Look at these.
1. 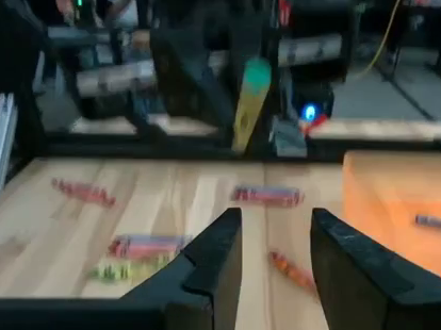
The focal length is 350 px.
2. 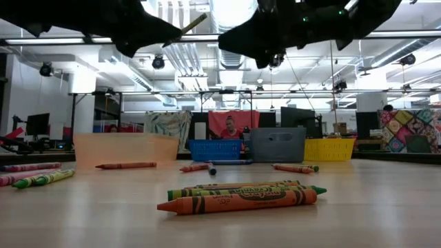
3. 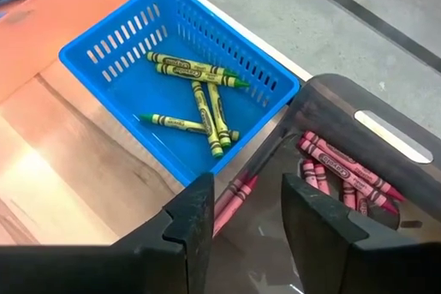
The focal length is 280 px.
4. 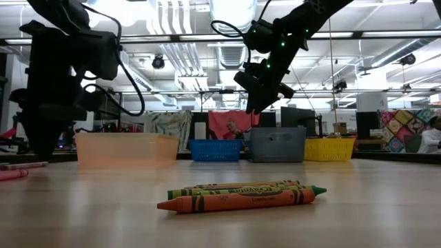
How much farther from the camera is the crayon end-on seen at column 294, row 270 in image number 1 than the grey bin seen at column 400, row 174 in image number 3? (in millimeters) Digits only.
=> 153
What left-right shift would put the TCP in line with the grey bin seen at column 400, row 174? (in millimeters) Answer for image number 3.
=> right: 122
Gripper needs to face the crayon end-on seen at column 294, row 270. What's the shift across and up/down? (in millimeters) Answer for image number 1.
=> right: 35, then down: 173
